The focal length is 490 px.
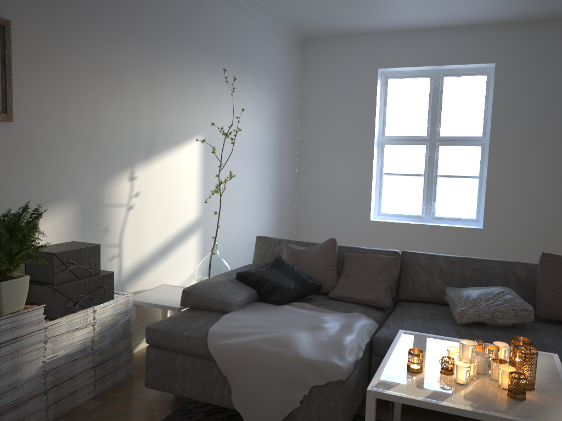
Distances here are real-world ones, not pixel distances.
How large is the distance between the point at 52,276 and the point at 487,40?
15.3 ft

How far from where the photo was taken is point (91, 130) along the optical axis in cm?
282

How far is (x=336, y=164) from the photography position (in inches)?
225

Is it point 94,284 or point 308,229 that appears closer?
point 94,284

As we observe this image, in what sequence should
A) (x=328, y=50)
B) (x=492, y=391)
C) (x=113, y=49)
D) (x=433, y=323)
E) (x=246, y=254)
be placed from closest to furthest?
(x=492, y=391), (x=433, y=323), (x=113, y=49), (x=246, y=254), (x=328, y=50)

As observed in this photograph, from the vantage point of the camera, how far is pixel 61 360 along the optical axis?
2410mm

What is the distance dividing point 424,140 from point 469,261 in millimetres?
2691

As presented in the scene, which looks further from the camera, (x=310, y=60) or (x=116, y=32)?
(x=310, y=60)

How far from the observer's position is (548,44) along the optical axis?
189 inches

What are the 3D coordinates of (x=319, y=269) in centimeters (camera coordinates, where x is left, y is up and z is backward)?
(-26, -35, -327)

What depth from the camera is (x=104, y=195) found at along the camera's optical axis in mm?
2954

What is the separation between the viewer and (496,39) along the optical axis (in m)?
4.96

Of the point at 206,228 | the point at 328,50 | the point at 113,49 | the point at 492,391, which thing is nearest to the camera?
the point at 492,391

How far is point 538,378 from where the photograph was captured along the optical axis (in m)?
1.85

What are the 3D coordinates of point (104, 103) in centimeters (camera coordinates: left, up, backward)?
(105, 68, -290)

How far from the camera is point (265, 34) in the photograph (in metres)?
4.85

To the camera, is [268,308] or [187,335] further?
[268,308]

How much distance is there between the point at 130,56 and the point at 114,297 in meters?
1.51

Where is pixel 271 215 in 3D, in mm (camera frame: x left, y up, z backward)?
(105, 27, -5308)

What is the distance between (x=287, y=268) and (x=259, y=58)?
250 centimetres

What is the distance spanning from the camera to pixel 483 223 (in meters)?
5.16

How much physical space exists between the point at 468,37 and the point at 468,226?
6.52 feet

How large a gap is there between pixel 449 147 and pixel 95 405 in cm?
445
